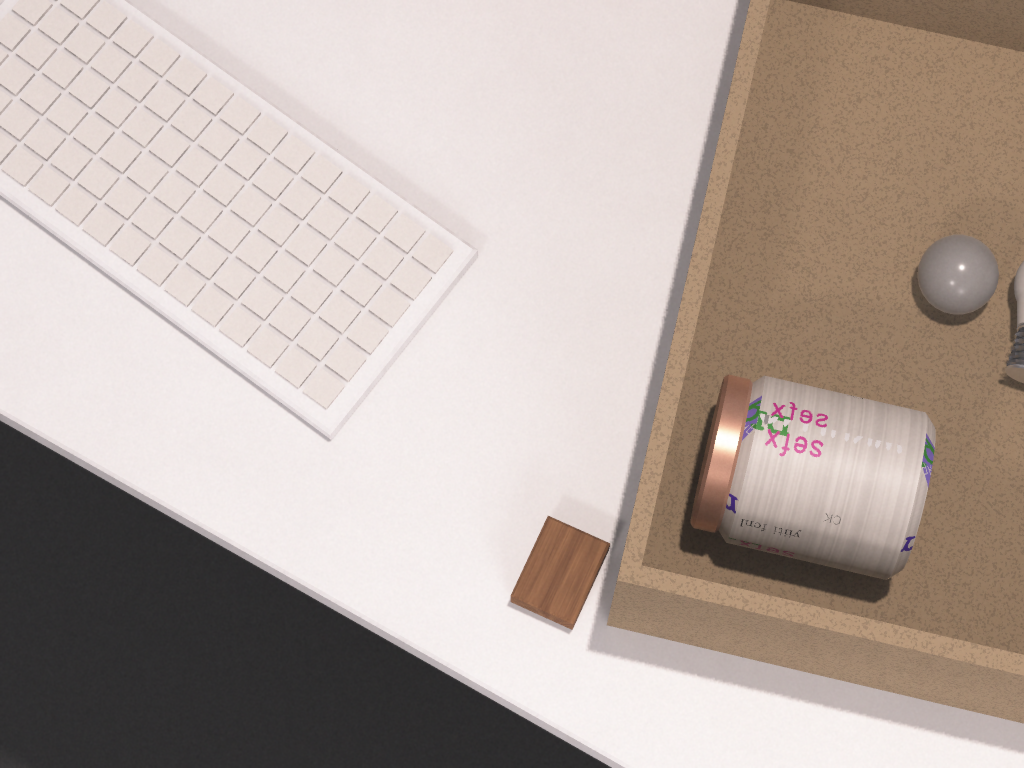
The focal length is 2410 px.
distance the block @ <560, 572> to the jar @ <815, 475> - 0.15 metres.
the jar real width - 0.11 metres.
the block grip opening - 0.04 metres.
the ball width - 0.04 metres.
